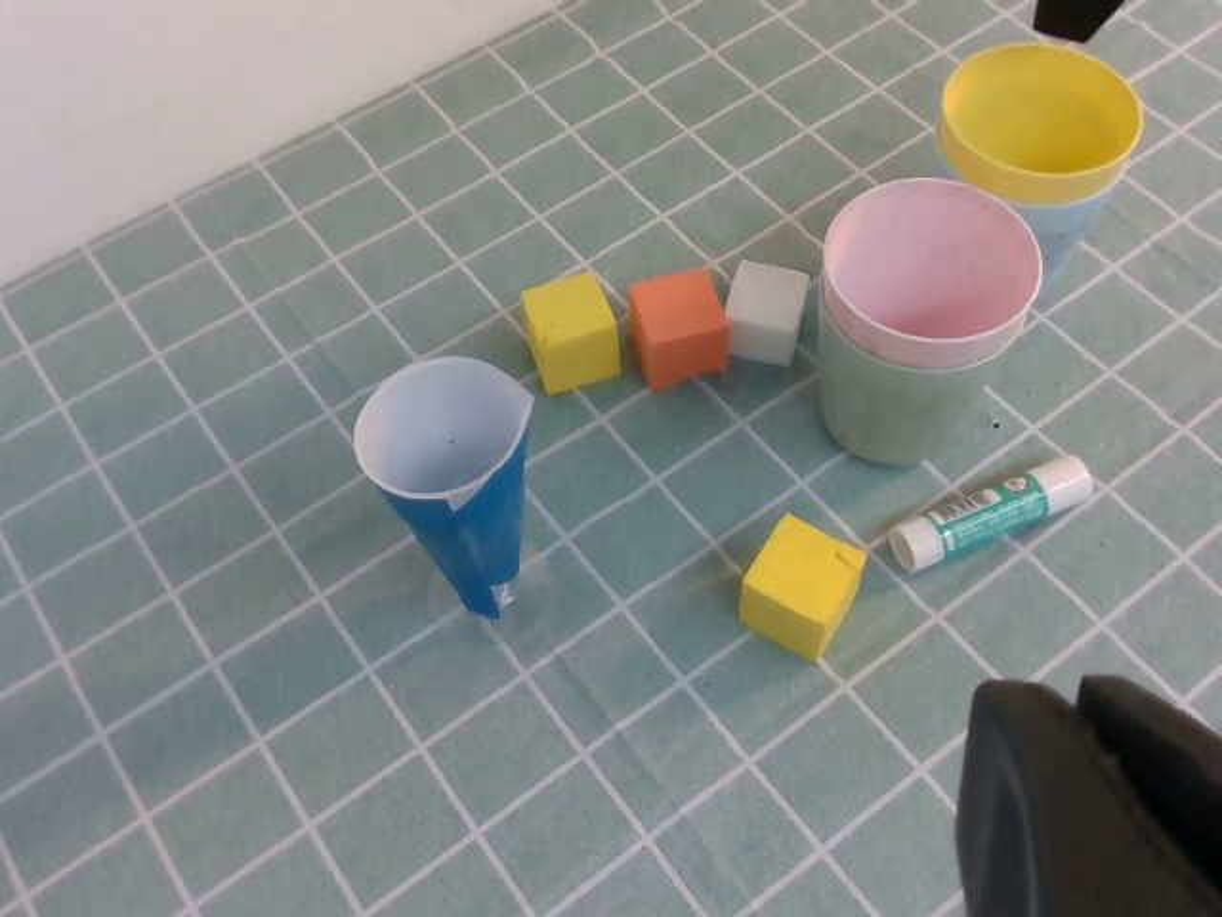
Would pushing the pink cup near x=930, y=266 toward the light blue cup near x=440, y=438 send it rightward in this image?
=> no
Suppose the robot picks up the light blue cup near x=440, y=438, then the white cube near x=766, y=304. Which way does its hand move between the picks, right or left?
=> right
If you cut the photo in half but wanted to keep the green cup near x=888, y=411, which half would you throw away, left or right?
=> left
